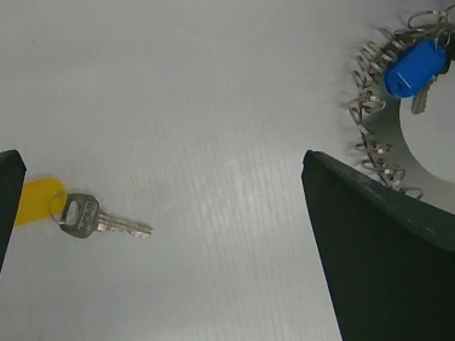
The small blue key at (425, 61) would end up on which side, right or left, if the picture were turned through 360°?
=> right
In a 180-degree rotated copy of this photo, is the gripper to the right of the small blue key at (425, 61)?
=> yes
